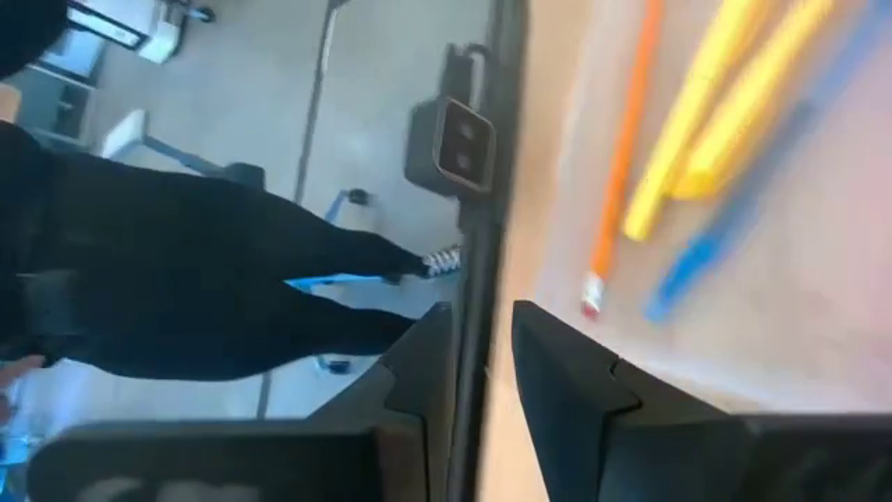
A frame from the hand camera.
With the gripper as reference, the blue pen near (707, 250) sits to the right.
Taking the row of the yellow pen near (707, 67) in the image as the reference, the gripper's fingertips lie below it.
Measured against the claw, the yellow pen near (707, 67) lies right.
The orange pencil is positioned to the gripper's right.
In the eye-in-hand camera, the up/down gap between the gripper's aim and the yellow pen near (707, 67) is 6 centimetres up.
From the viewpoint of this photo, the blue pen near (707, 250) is 19 centimetres away.
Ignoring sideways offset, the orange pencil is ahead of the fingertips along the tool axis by 12 centimetres.
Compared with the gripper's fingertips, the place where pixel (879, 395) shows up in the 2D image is lower.
